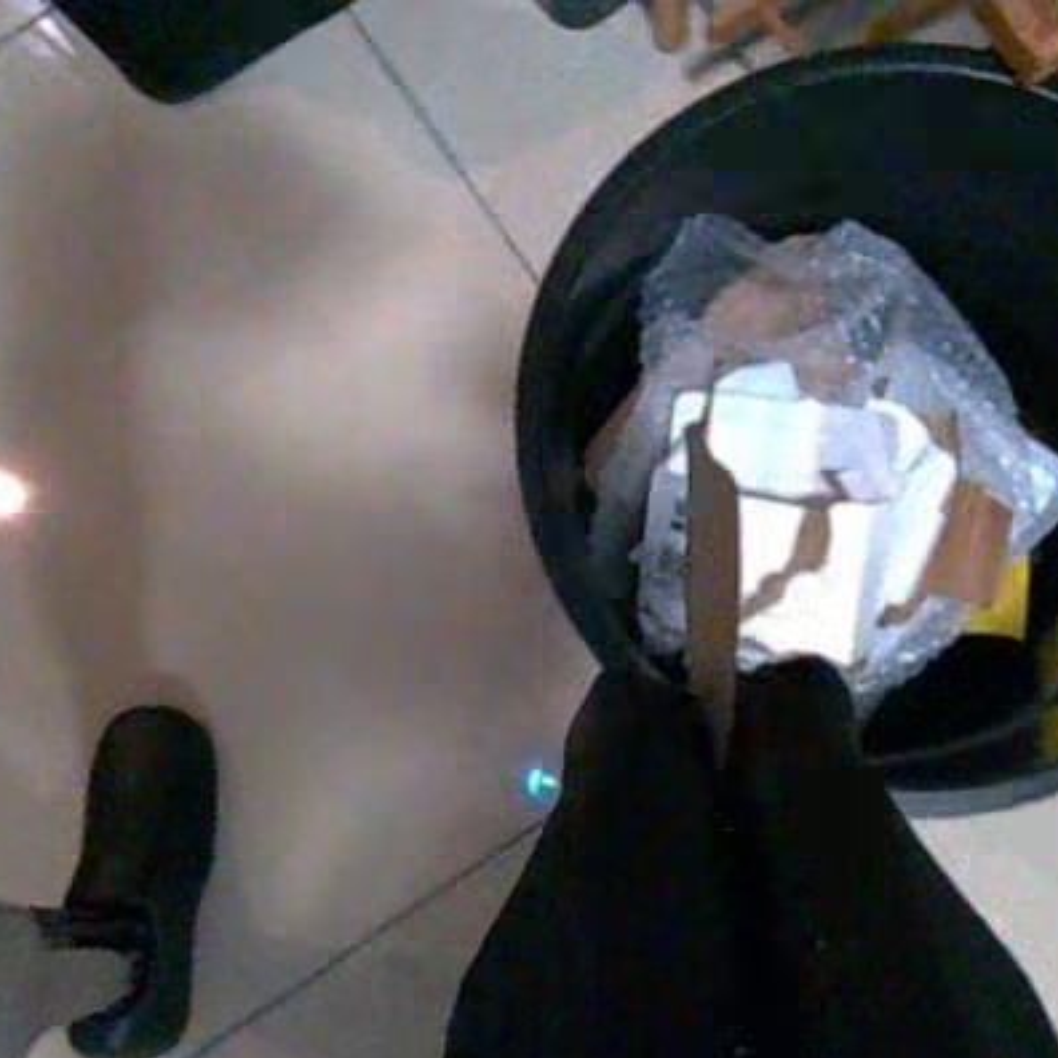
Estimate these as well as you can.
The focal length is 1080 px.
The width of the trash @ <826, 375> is 0.173 m.
